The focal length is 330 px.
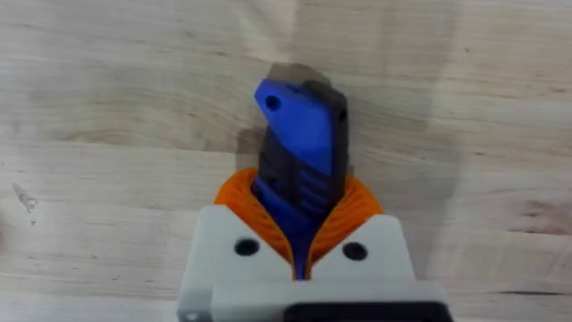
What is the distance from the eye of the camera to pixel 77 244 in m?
0.235

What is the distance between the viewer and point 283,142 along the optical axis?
16.8 centimetres

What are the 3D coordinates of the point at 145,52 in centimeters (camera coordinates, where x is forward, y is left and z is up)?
(17.2, 7.6, 5.5)

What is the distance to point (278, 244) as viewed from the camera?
143 millimetres

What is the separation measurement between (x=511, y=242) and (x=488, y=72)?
0.133m

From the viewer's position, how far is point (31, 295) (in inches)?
10.26

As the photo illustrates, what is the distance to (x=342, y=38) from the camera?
0.168m

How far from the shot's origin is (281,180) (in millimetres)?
171

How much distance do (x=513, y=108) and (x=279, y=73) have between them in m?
0.135

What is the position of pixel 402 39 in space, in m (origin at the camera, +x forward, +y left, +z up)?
(0.169, -0.058, 0.060)

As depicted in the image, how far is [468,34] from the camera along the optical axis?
6.61 inches

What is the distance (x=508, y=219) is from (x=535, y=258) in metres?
0.048

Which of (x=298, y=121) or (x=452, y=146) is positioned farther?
(x=452, y=146)

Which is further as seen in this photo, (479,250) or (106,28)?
(479,250)

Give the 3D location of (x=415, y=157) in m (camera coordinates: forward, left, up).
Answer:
(0.202, -0.077, -0.001)

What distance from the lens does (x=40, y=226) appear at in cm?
22.7

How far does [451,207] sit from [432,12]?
0.126 m

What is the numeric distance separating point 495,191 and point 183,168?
7.94 inches

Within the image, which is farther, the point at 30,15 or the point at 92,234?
the point at 92,234

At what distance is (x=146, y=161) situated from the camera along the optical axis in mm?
203

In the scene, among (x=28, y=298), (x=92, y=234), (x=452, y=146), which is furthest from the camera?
(x=28, y=298)

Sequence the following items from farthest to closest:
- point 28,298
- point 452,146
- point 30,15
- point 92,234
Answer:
point 28,298 > point 92,234 > point 452,146 > point 30,15

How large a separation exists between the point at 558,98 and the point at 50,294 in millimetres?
377
